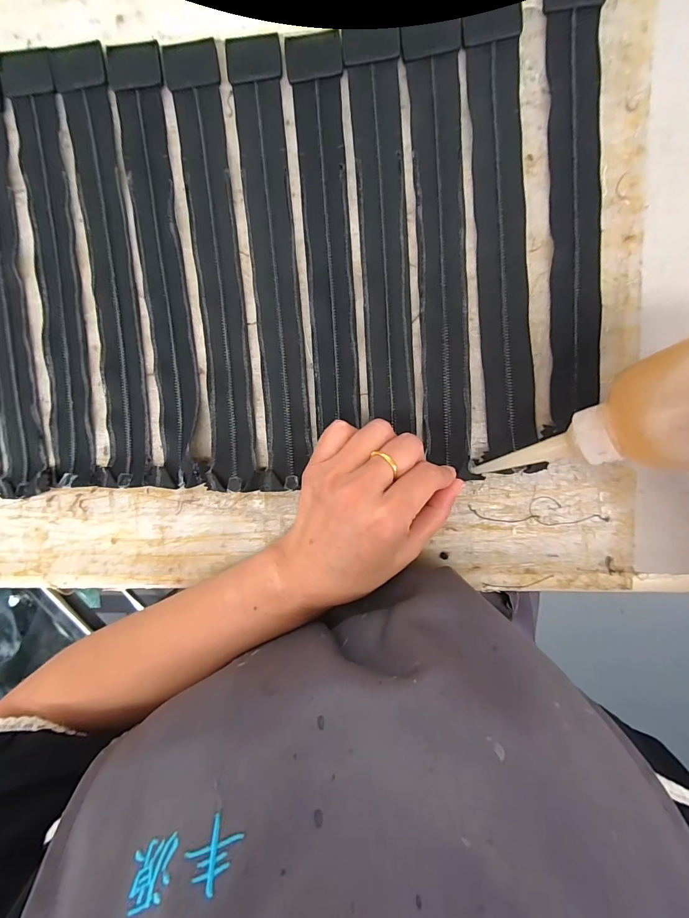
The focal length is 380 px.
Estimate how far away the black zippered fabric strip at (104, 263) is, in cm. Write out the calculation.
Edges: (76, 46), (137, 482)
Real size: about 30.9 cm
Size in pixels = sqrt((137 - 76)^2 + (482 - 46)^2) = 440 px
Distance from the camera = focal length * real size / size in pixels = 380 * 30.9 / 440 = 26.7 cm
